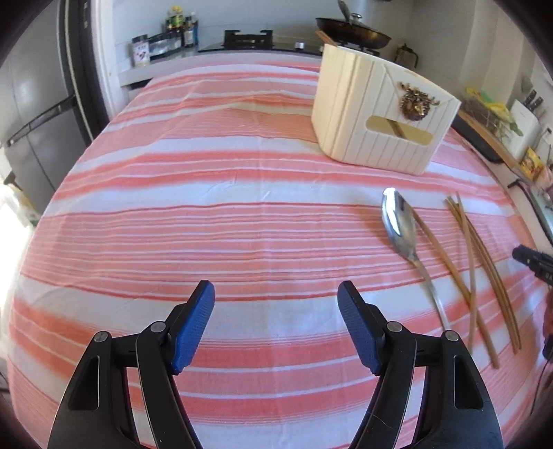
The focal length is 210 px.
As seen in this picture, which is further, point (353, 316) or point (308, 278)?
point (308, 278)

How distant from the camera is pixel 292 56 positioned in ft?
1.474

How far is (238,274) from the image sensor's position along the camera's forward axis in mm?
142

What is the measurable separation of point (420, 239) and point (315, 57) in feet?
2.013

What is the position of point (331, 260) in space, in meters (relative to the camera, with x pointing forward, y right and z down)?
(0.154, 0.043, 0.024)

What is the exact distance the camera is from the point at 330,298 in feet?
0.448

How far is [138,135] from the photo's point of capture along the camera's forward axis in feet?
0.795

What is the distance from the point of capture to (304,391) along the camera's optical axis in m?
0.098

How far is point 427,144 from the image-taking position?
195 mm

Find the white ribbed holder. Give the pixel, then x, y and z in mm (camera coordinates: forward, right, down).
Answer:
(384, 114), at (174, 112, -116)

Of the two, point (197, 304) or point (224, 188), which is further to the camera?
point (224, 188)

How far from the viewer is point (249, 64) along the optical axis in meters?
0.439

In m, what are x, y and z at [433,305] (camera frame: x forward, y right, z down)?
(0.134, 0.134, 0.064)

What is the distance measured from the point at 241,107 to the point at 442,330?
374mm

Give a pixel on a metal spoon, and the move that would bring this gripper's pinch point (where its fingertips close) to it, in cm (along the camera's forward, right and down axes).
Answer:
(401,225), offset (3.2, 11.0, -3.8)

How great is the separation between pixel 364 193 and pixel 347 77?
0.119 m

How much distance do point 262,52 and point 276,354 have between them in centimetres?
67.6

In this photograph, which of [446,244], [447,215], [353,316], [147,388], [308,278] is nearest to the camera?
[147,388]

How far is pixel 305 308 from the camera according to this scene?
0.430 feet
